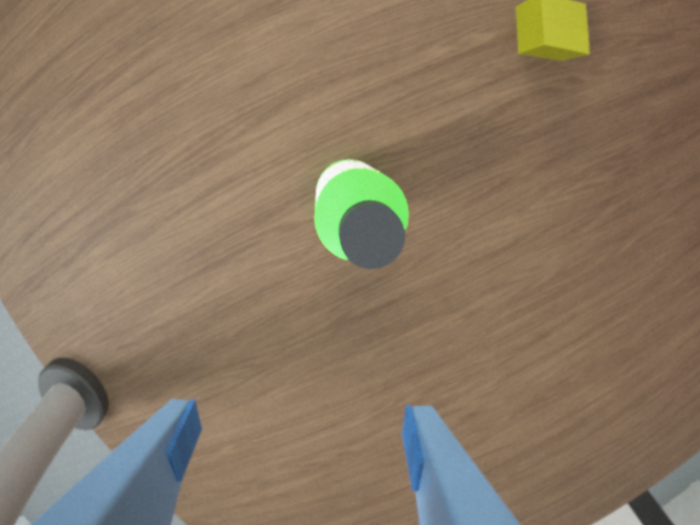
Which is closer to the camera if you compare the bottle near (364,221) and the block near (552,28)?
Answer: bottle
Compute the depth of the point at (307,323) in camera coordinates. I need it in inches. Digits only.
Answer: 14.0
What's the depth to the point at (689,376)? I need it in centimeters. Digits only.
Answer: 43.4
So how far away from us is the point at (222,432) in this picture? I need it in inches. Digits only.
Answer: 15.3
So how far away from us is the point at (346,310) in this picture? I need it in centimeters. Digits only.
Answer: 35.5
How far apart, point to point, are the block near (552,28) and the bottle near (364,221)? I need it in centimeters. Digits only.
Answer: 23.5
